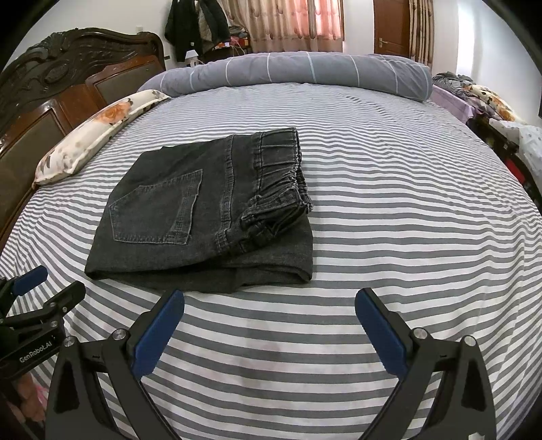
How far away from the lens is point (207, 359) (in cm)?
14.7

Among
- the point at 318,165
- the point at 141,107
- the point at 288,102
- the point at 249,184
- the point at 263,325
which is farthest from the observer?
the point at 141,107

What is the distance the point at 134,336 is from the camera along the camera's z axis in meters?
0.064

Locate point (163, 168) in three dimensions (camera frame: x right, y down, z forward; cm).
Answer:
(-16.2, -9.4, 27.9)

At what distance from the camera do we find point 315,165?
0.992 feet

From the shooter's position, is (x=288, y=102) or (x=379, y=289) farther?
(x=288, y=102)

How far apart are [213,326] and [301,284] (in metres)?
0.089

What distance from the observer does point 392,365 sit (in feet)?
0.198

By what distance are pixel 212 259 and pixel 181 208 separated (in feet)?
0.252

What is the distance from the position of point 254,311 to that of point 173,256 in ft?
0.303

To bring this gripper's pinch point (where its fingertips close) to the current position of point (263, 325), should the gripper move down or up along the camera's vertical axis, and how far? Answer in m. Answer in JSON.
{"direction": "down", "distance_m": 0.045}

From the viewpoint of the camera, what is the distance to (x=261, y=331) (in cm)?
16.2

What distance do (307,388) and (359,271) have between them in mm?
119

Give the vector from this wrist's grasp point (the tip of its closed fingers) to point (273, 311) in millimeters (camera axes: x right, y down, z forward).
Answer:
(2, 35, 43)

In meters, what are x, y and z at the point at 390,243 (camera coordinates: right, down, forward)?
(0.134, 0.015, 0.204)

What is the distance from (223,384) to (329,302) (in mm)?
116

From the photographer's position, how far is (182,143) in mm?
400

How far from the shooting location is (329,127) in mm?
397

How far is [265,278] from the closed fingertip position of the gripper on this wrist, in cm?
5.9

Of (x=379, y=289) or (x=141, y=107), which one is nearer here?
(x=379, y=289)

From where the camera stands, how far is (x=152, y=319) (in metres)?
0.077

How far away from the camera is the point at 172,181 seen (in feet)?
0.839

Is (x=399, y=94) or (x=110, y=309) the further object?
(x=399, y=94)

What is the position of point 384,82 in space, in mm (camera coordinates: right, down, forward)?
(530, -685, 674)

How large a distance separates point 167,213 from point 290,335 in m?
0.182

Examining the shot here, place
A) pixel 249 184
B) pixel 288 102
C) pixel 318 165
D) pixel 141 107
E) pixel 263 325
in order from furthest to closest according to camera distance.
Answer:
pixel 141 107
pixel 288 102
pixel 318 165
pixel 249 184
pixel 263 325

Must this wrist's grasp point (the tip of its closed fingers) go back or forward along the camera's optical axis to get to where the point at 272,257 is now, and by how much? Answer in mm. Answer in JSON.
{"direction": "forward", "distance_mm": 55}
